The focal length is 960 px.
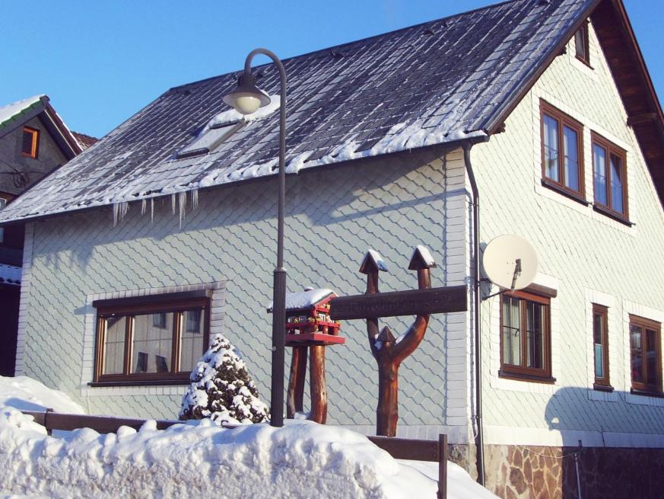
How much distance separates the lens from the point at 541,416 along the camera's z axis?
13.5 metres

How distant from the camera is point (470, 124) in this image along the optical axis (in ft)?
39.8

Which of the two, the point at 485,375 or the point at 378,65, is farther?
the point at 378,65

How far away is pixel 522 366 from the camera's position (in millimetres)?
13445

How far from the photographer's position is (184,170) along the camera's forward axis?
625 inches

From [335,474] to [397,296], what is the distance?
350 centimetres

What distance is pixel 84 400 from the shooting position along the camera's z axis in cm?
1651

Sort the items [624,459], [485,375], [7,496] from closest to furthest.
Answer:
[7,496]
[485,375]
[624,459]

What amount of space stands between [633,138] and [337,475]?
470 inches

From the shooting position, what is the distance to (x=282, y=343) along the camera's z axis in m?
9.56

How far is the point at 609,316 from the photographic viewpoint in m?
15.7

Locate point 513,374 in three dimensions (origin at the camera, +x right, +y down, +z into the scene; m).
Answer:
(2.47, 1.69, 13.05)

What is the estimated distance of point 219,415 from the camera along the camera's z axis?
453 inches

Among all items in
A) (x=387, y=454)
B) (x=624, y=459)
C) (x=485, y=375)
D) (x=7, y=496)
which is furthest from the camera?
(x=624, y=459)

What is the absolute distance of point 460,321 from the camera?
1228cm

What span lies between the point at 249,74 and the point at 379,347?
132 inches

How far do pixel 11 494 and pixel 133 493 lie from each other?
168cm

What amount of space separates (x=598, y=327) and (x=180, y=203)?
7.00m

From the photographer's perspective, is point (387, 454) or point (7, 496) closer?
point (387, 454)

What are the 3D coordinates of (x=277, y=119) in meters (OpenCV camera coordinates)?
(-0.90, -2.16, 16.15)

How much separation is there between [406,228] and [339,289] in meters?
1.37

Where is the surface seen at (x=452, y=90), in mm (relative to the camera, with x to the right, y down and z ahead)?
(1741, -2288, 13846)

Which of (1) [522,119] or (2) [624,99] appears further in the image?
(2) [624,99]
